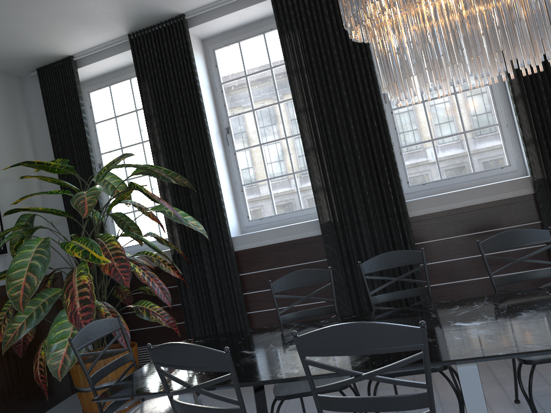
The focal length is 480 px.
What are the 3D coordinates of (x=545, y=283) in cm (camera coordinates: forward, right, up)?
(355, 202, -72)

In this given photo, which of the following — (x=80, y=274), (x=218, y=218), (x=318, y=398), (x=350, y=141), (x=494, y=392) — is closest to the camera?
(x=318, y=398)

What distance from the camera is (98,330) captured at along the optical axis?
2626mm

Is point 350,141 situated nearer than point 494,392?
No

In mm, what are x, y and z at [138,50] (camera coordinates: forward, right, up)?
(4561, -1310, 1307)

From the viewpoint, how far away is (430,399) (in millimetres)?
1409

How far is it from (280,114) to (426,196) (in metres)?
1.53

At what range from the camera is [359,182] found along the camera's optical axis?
3.91m

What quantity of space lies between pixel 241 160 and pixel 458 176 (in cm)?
200

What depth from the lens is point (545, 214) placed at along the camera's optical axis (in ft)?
11.5

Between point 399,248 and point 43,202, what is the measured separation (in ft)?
11.9

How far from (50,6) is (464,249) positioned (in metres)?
3.78

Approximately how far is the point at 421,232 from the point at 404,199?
302 millimetres

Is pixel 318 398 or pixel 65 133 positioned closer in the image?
pixel 318 398

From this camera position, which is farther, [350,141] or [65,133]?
[65,133]

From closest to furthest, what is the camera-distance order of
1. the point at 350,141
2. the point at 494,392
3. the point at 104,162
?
the point at 494,392, the point at 350,141, the point at 104,162

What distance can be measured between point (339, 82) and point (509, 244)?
190 centimetres

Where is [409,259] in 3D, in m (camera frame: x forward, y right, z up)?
(2.90, 0.81, -0.44)

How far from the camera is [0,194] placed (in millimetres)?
4445

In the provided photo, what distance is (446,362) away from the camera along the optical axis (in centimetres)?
165

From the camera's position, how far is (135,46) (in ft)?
14.8

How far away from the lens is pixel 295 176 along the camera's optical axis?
450 centimetres

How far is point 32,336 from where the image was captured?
163 inches
